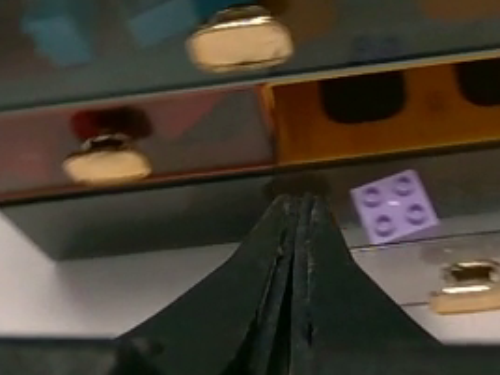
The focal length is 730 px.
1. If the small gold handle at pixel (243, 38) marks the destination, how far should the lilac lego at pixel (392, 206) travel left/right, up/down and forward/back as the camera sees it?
left: 63 mm; up: 71 mm; back: 59 mm
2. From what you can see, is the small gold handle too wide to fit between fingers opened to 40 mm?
no
